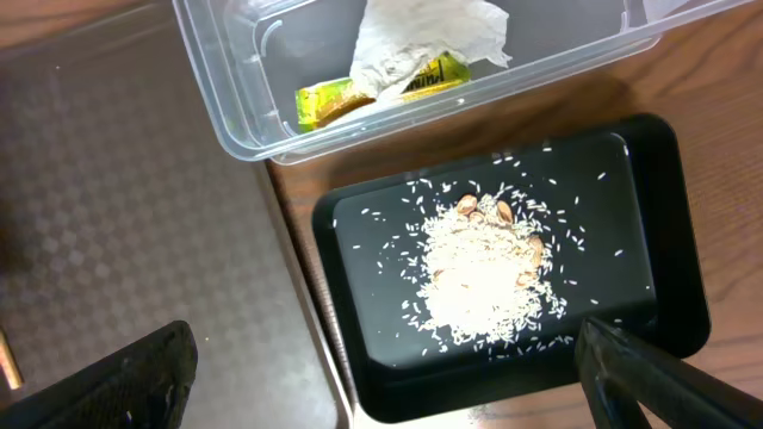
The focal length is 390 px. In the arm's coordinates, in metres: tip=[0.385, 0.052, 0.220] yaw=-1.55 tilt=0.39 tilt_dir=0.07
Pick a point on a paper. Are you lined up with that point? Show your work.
Paper: pixel (411, 29)
Spot straight below the gripper: (384, 243)
Offset right in the picture ≈ 0.019 m
Offset up in the picture ≈ 0.163 m
Picture right, in the arm's axes = (cos(yaw), sin(yaw)) = (cos(-1.55), sin(-1.55)) = (0.021, -1.000)
Picture up, in the arm's axes = (-sin(yaw), cos(yaw)) = (1.000, 0.021)
Move = offset right * picture right + offset up * picture up = 0.019 * (0.021, -1.000) + 0.163 * (1.000, 0.021) = (0.163, -0.016) m
Goal = tip + move = (0.385, 0.052) + (0.163, -0.016) = (0.548, 0.036) m
Length of the move = sqrt(0.163^2 + (-0.016)^2) = 0.164 m
Lined up (within 0.02 m)? 0.164 >= 0.02, so no
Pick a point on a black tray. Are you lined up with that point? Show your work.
Black tray: pixel (641, 284)
Spot straight below the gripper: (384, 243)
Offset right in the picture ≈ 0.218 m
Offset up in the picture ≈ -0.034 m
Picture right, in the arm's axes = (cos(yaw), sin(yaw)) = (cos(-1.55), sin(-1.55)) = (0.021, -1.000)
Picture up, in the arm's axes = (-sin(yaw), cos(yaw)) = (1.000, 0.021)
Move = offset right * picture right + offset up * picture up = 0.218 * (0.021, -1.000) + (-0.034) * (1.000, 0.021) = (-0.029, -0.219) m
Goal = tip + move = (0.385, 0.052) + (-0.029, -0.219) = (0.356, -0.167) m
Length of the move = sqrt((-0.029)^2 + (-0.219)^2) = 0.221 m
Lined up (within 0.02 m)? 0.221 >= 0.02, so no
